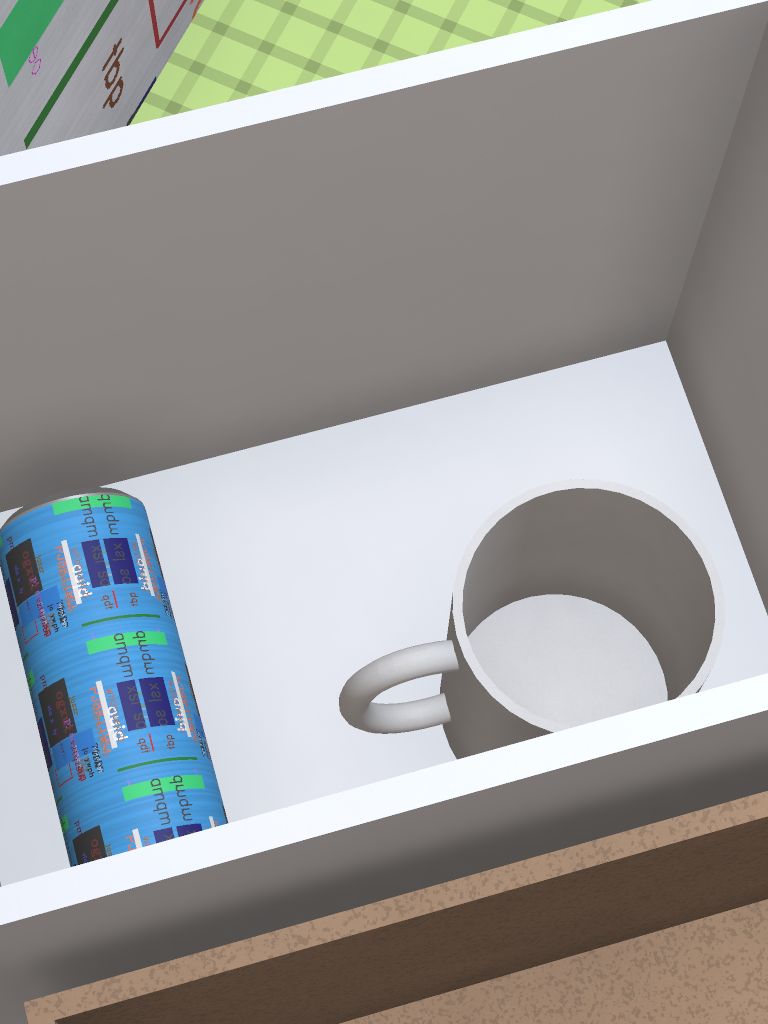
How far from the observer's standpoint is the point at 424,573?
741 mm

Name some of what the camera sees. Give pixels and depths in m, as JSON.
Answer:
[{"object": "can", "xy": [106, 674], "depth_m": 0.671}]

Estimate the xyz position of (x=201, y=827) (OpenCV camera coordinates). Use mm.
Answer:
(-58, 101, 660)

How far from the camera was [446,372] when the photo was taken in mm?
745

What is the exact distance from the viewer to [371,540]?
0.745m

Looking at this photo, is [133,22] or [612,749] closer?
[612,749]

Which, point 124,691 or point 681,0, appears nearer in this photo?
point 681,0

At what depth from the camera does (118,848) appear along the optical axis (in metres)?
0.652

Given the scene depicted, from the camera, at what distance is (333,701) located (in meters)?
0.723

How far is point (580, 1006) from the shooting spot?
27.04 inches

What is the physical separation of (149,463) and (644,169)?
21.3cm

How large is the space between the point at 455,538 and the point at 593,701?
0.078m

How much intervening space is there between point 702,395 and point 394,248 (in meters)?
0.155

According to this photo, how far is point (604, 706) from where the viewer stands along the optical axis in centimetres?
72.0

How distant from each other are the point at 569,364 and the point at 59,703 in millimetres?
232

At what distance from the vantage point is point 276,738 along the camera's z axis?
2.357 feet

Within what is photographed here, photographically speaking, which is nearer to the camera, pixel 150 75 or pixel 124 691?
pixel 124 691

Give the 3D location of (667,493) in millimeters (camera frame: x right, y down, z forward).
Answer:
(103, -7, 753)
